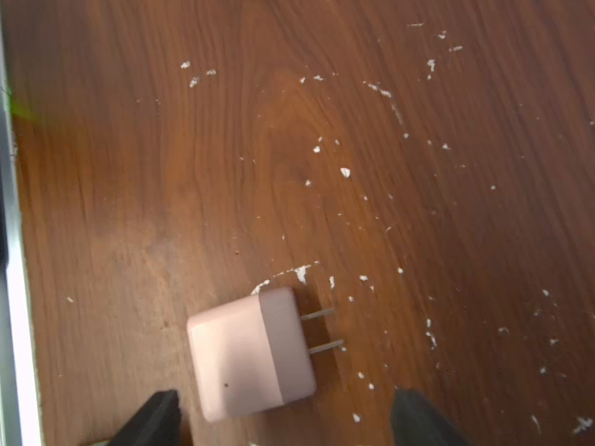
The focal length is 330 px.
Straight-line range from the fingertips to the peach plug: 38 millimetres.
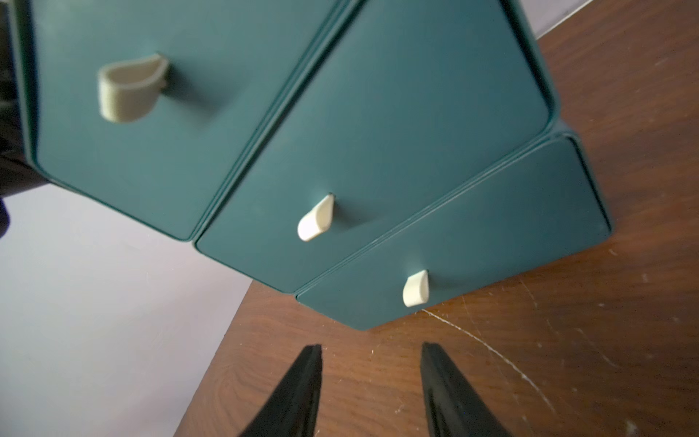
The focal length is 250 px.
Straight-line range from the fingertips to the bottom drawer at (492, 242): 83 millimetres.
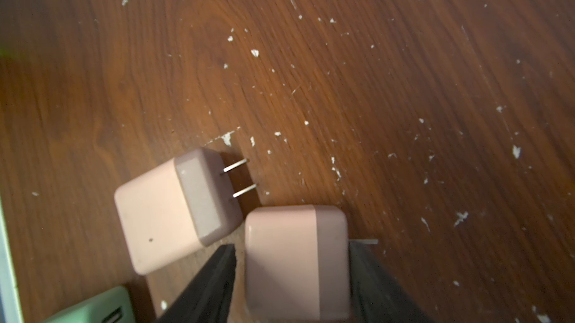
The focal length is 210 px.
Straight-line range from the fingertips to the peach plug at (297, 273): 7 millimetres.
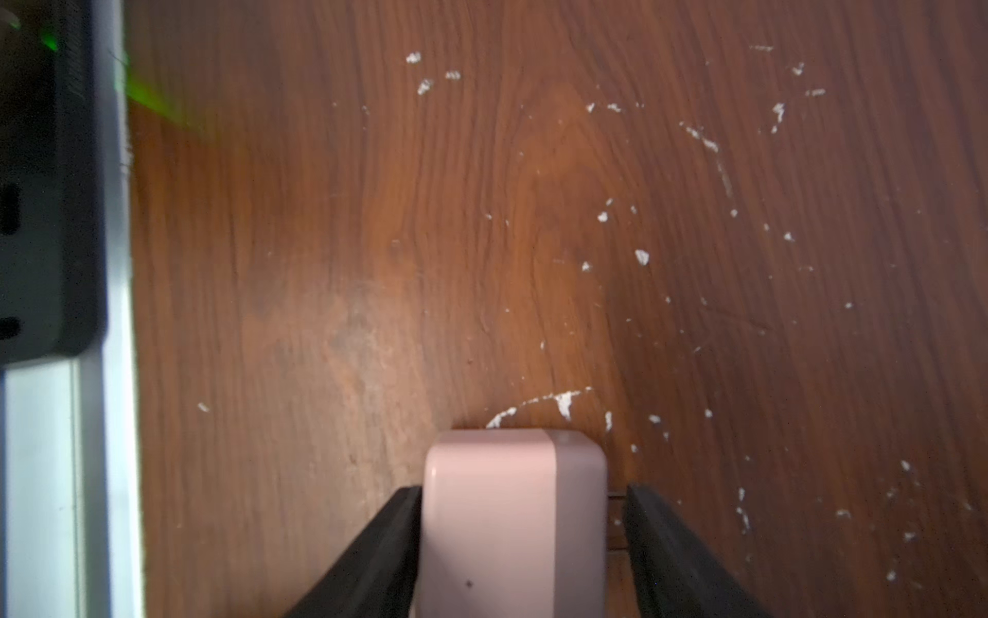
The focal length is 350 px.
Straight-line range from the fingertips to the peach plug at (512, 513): 22 millimetres.
